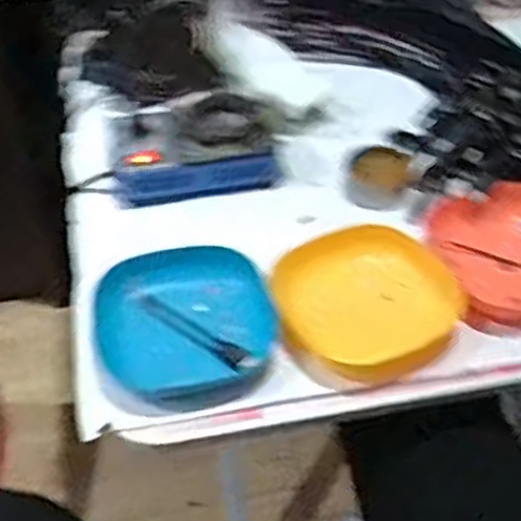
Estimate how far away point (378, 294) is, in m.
0.674
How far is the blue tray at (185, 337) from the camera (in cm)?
67.4
